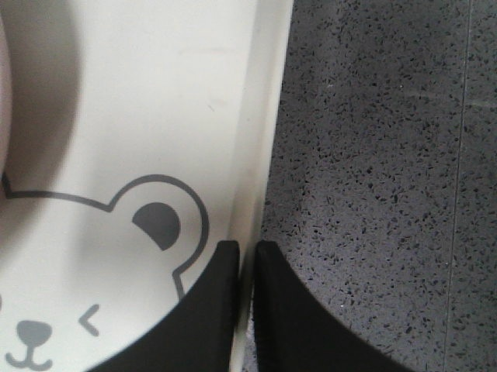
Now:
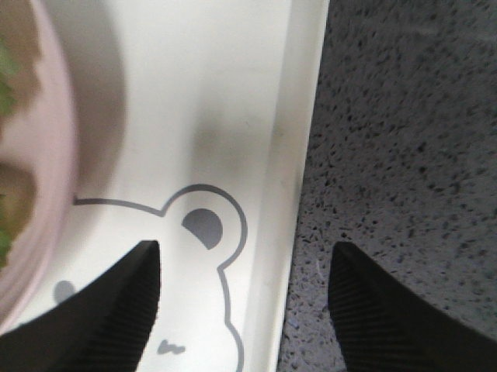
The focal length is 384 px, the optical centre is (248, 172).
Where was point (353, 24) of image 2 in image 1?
[321, 86]
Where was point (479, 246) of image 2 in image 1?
[413, 240]
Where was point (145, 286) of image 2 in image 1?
on the gripper
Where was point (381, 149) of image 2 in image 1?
[341, 170]
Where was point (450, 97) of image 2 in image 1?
[388, 135]
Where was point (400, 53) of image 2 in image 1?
[353, 106]
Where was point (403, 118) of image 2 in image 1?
[356, 150]
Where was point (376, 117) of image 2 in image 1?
[337, 148]
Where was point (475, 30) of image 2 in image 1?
[404, 91]
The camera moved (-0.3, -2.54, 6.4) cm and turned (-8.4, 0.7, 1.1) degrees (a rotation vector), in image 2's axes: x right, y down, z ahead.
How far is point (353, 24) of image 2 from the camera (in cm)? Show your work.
Match in image 1: (321, 86)
Lens distortion: small
Without the rotation = (321, 86) rotated by (8.4, -0.7, -1.1) degrees = (317, 23)
Disparity in x = 317 - 353 = -36 px
Pixels from centre = 317 - 248 = 69 px
Depth = (focal length · move right - pixels from centre · move ahead) / disparity = (384 · (-0.3) - 69 · 6.4) / (-36) = (-115.2 - 441.6) / (-36) = -556.8 / (-36) = 15.5 cm
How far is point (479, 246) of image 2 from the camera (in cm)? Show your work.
Match in image 1: (413, 240)
Lens distortion: small
Without the rotation = (413, 240) rotated by (8.4, -0.7, -1.1) degrees = (406, 180)
Disparity in x = 406 - 479 = -73 px
Pixels from centre = 406 - 248 = 158 px
Depth = (focal length · move right - pixels from centre · move ahead) / disparity = (384 · (-0.3) - 158 · 6.4) / (-73) = (-115.2 - 1011.2) / (-73) = -1126.4 / (-73) = 15.4 cm
